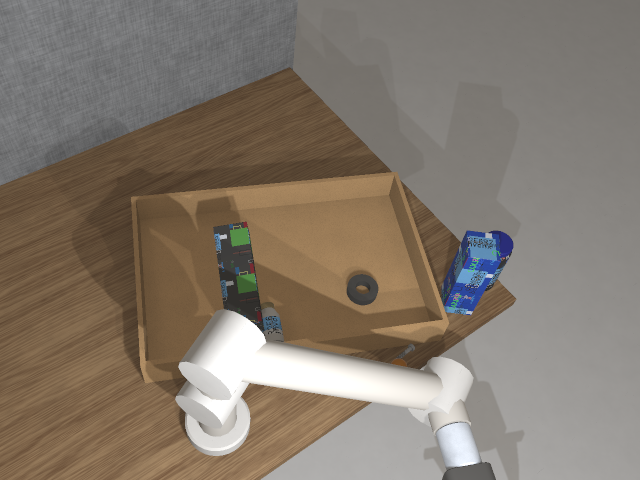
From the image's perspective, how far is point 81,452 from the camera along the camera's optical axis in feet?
3.99

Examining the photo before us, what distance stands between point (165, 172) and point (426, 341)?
0.72 metres

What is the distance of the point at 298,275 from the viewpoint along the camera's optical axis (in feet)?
4.83

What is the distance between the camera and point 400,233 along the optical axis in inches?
61.50

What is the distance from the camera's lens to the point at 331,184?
5.083 feet

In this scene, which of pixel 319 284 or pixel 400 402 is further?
pixel 319 284

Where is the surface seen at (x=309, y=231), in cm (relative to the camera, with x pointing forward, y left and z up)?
(154.2, 2.4, 1.9)

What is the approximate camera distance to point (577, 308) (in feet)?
7.32

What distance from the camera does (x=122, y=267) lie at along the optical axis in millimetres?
1446

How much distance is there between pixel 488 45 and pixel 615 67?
0.56 m

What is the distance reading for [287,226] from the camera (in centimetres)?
154.4

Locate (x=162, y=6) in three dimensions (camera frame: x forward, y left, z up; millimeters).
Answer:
(1461, 339, 502)

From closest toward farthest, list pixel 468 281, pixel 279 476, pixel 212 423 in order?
1. pixel 212 423
2. pixel 468 281
3. pixel 279 476

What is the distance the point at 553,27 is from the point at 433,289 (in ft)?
7.15

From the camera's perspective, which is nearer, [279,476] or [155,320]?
[155,320]

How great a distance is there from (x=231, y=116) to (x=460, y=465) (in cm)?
102.3

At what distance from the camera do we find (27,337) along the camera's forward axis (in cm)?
133.4
